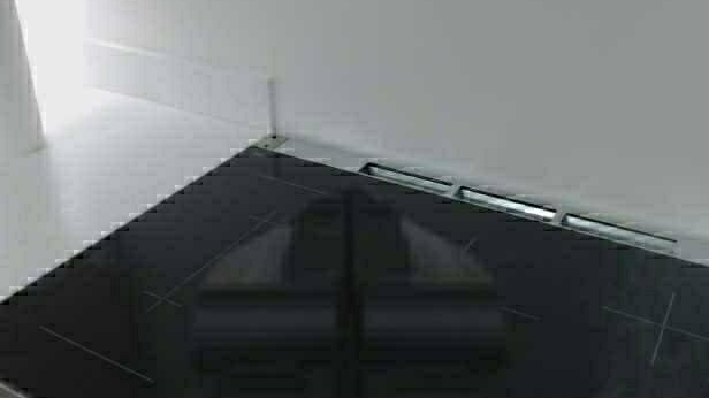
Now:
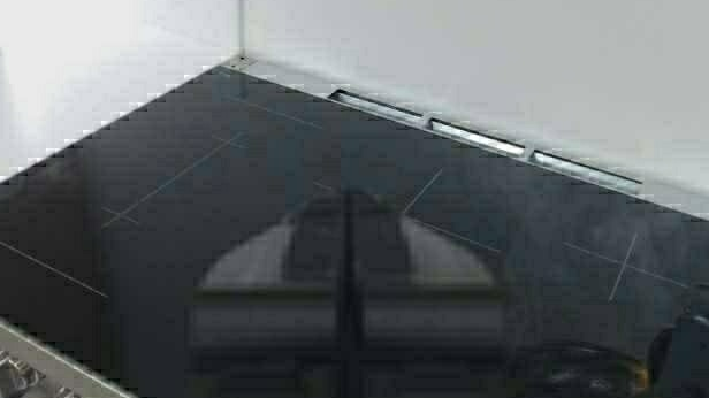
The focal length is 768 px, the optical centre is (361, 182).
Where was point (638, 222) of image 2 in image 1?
[673, 281]
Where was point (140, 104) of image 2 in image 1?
[178, 187]
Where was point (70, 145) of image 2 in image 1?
[113, 231]
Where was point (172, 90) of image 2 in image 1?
[208, 172]
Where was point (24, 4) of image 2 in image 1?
[66, 96]
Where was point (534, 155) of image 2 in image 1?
[567, 219]
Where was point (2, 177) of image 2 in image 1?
[50, 266]
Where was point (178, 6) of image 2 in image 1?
[212, 91]
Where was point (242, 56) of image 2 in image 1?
[274, 136]
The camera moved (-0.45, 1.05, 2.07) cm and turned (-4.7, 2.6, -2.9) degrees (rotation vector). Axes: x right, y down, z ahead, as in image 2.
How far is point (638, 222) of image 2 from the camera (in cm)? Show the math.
Match in image 1: (673, 281)
Lens distortion: small
Without the rotation = (673, 281) rotated by (4.7, -2.6, 2.9) degrees = (627, 231)
Disparity in x = 627 - 638 = -11 px
Pixels from centre = 627 - 361 = 266 px
Depth = (focal length * move right - pixels from centre * move ahead) / disparity = (768 * (-0.45) - 266 * 2.07) / (-11) = (-345.6 - 550.62) / (-11) = -896.22 / (-11) = 81.5 cm
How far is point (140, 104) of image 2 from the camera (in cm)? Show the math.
Match in image 1: (178, 187)
Lens distortion: small
Without the rotation = (178, 187) rotated by (4.7, -2.6, 2.9) degrees = (142, 113)
Disparity in y = 113 - 104 = 9 px, too small to triangulate
Depth by eye ~ 95.4 cm
